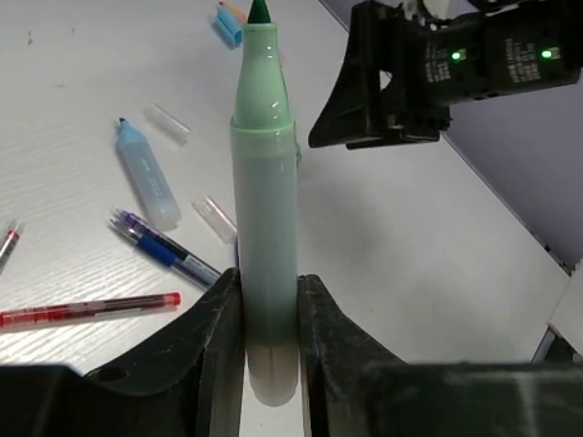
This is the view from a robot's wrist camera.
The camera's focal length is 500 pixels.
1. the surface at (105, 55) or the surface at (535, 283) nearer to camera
the surface at (105, 55)
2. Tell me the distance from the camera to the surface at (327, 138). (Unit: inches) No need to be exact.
16 inches
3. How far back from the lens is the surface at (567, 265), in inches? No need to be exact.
28 inches
